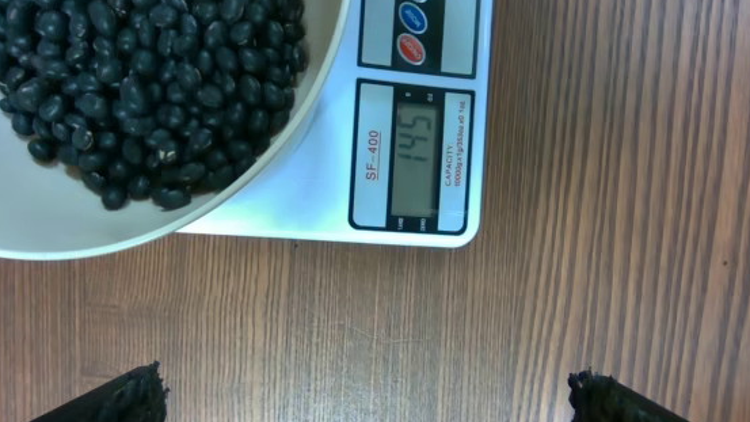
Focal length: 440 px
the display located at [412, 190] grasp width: 2 centimetres
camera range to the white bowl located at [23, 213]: 15 centimetres
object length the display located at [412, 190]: 5 centimetres
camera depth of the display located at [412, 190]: 20 centimetres
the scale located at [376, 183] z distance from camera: 20 centimetres
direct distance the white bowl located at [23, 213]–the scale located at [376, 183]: 13 centimetres
